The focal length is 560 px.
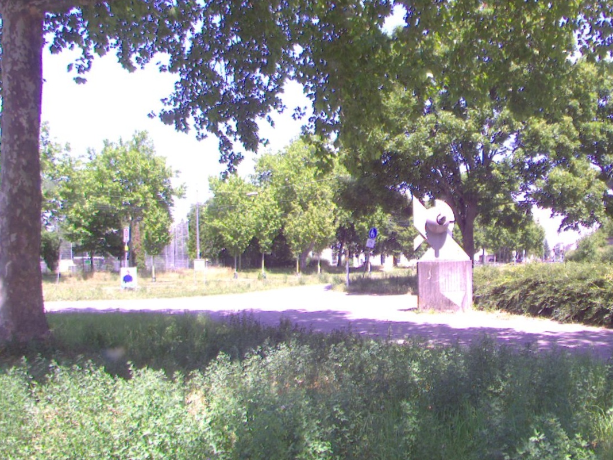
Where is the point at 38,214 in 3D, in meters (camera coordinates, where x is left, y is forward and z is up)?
(3.94, 9.27, 0.20)

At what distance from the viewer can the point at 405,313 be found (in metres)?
15.9

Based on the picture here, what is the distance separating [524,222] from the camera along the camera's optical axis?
95.0 ft

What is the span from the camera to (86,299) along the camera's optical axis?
25.1 m

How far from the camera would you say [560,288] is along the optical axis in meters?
12.6

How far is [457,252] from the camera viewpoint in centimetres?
1590

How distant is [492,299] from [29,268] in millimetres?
11130

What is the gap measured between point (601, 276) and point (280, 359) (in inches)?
323

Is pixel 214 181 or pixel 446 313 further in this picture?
pixel 214 181

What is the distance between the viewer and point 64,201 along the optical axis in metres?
53.5

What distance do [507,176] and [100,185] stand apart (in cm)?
4473

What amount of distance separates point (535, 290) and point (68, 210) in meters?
48.1

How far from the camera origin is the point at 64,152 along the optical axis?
5608cm

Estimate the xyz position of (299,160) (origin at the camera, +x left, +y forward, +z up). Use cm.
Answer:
(58, 6346, 722)

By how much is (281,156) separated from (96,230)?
884 inches

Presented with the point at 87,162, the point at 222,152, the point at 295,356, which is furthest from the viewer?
the point at 87,162

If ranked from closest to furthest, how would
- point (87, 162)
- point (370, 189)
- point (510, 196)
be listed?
1. point (510, 196)
2. point (370, 189)
3. point (87, 162)

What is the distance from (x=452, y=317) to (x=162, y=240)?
36700 millimetres

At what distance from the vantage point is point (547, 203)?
2216 cm

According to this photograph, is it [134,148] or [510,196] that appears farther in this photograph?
[134,148]

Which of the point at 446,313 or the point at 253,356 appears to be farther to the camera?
the point at 446,313

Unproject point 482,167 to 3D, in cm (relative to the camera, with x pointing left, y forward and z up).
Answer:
(-796, 2474, 275)

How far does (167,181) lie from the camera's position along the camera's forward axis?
58621 millimetres
